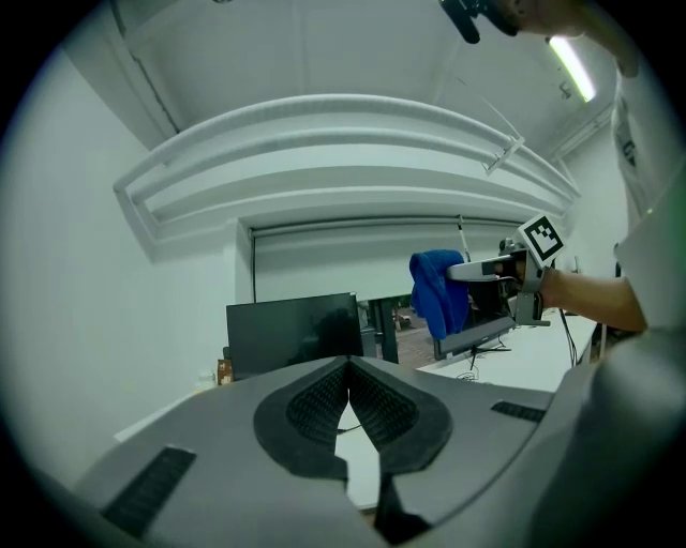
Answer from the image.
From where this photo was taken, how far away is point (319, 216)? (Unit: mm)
1108mm.

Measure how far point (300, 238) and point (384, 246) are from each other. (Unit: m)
0.624m.

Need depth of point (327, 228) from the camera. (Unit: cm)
117.2cm.

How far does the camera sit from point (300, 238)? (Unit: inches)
45.4in.

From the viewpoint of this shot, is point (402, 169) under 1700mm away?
Yes.

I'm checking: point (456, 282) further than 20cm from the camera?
Yes.

